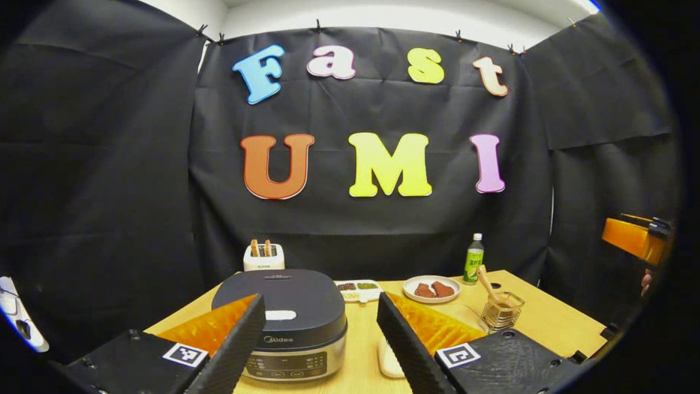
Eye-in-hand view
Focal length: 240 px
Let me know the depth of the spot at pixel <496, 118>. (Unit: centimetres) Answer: 88.4 cm
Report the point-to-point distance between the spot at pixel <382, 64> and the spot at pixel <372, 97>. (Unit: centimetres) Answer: 21.4 cm
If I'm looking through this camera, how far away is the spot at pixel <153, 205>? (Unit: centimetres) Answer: 68.3 cm
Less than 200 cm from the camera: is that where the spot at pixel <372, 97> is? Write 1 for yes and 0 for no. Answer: 1
